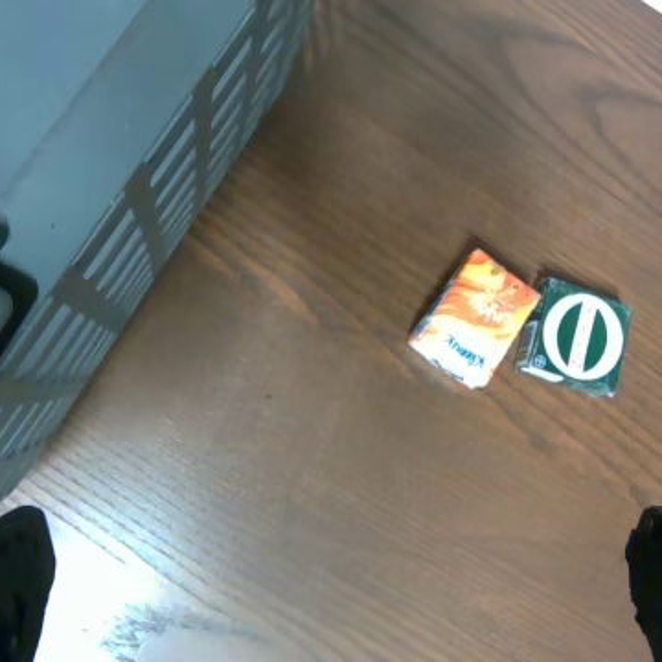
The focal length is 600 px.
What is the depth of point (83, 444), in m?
0.353
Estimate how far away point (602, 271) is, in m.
0.425
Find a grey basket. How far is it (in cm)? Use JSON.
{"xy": [153, 109], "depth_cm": 18.0}
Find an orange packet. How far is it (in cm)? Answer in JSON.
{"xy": [475, 319], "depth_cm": 37.1}
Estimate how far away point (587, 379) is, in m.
0.385
